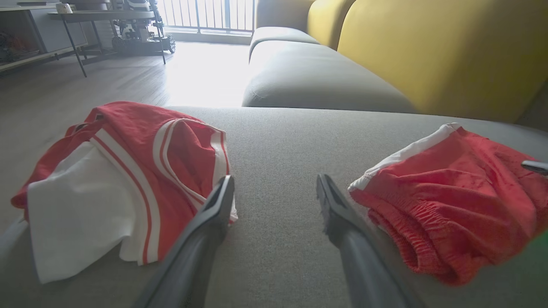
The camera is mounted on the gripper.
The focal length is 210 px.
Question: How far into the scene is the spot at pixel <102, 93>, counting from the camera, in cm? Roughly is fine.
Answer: 141 cm

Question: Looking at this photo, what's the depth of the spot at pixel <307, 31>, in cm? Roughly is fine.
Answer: 235 cm

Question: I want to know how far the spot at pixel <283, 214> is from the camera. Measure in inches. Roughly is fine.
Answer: 9 in

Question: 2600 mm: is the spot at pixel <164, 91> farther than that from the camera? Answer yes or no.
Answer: no

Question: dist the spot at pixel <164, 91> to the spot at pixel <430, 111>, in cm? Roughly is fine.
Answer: 158 cm

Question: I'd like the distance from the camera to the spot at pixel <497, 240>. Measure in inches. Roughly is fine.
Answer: 7 in

